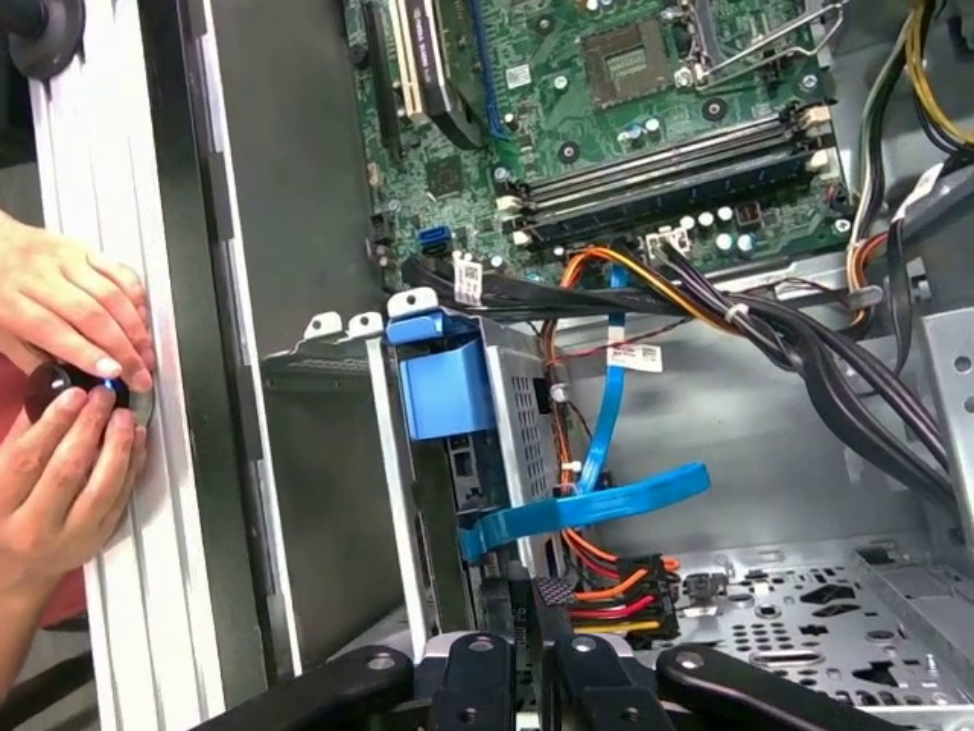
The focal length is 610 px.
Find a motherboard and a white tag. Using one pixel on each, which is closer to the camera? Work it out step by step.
Motherboard: pixel (536, 130), depth ≈ 33.2 cm
White tag: pixel (644, 358), depth ≈ 26.9 cm
Depths: 26.9 < 33.2
Closer: white tag
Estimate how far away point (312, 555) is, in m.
0.236
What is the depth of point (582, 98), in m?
0.325
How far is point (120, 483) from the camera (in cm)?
40.7
